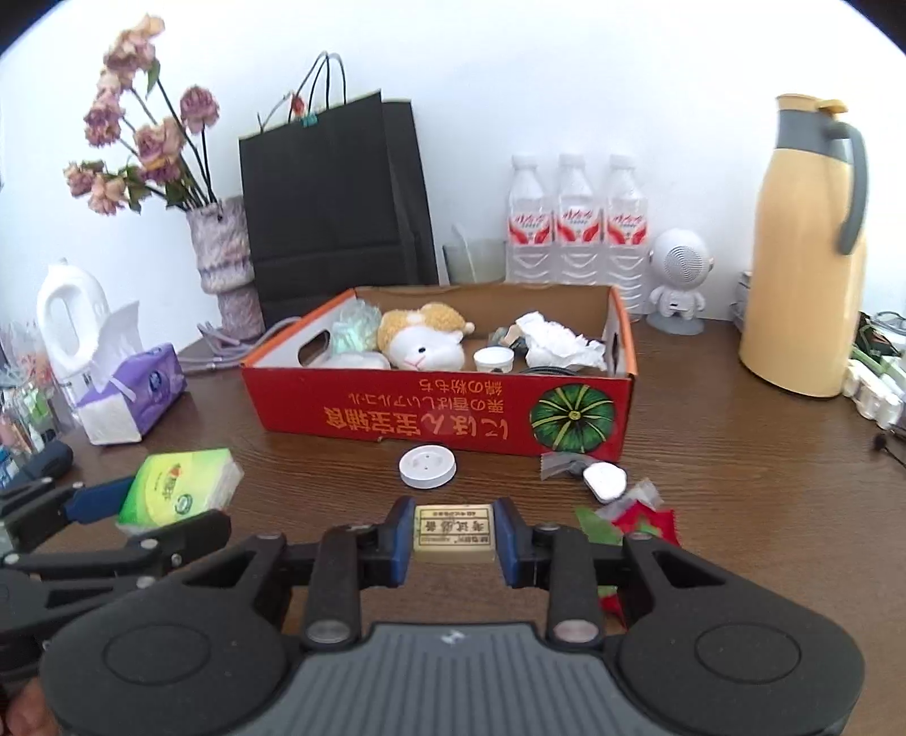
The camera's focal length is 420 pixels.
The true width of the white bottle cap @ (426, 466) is 0.040 metres.
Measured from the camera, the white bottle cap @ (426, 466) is 0.296 metres away.
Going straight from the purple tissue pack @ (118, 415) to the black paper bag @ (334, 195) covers 0.374 metres.
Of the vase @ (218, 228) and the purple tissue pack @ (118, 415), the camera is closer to the purple tissue pack.
